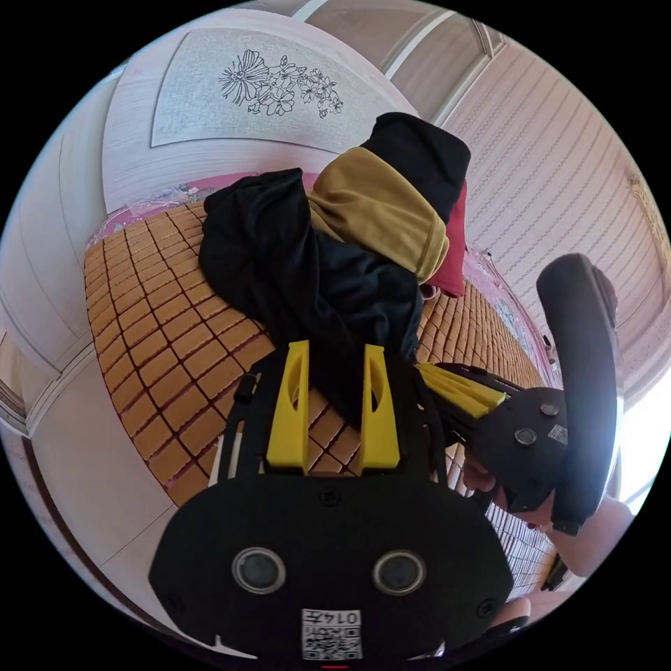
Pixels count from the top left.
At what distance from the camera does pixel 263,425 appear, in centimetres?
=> Maybe 7.0 centimetres.
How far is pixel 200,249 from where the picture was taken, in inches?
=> It's roughly 7.5 inches from the lens.
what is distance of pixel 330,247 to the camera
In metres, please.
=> The camera is 0.214 metres from pixel 330,247.
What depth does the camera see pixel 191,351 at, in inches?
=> Estimated at 5.8 inches.
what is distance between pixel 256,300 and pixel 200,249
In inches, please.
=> 4.3 inches
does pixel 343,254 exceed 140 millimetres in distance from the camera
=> yes
